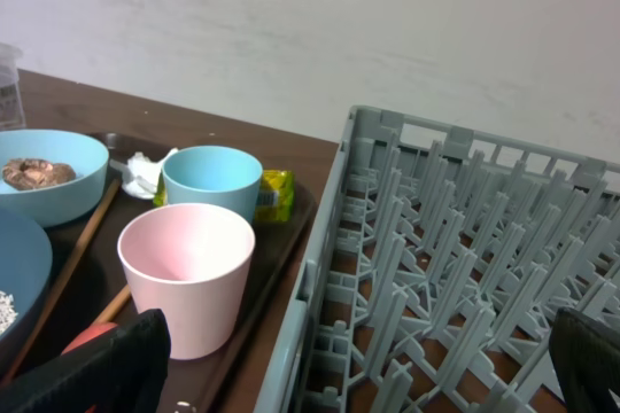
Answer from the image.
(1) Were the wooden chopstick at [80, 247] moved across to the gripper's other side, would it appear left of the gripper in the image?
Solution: no
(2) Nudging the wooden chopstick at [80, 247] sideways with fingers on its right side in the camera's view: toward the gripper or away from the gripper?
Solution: away from the gripper
